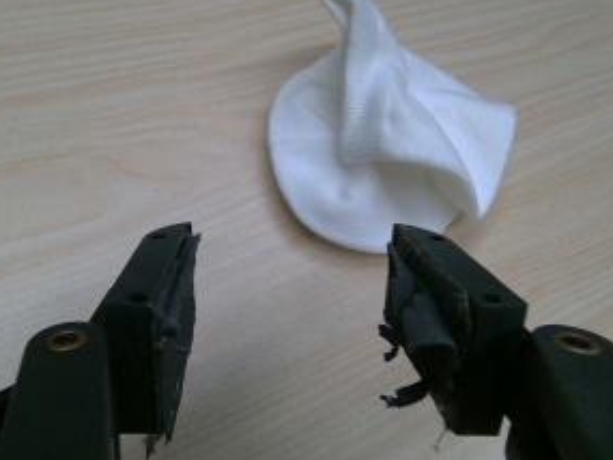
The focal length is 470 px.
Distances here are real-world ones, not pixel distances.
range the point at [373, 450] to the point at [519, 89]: 188 mm.
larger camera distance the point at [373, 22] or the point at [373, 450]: The point at [373, 22].
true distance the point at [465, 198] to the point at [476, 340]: 87 mm.
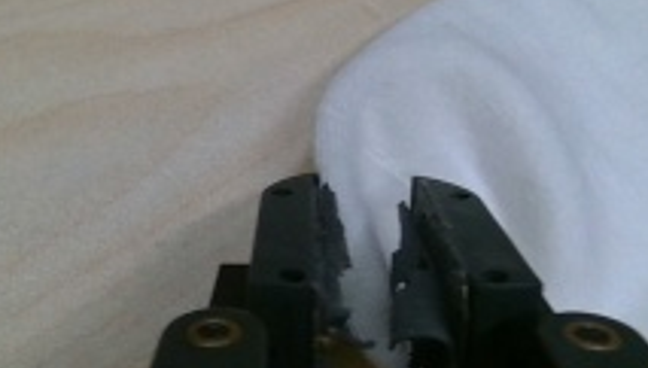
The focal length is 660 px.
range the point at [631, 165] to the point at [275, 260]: 91 mm.
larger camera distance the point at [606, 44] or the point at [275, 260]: The point at [606, 44].
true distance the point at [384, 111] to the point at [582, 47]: 61 mm.
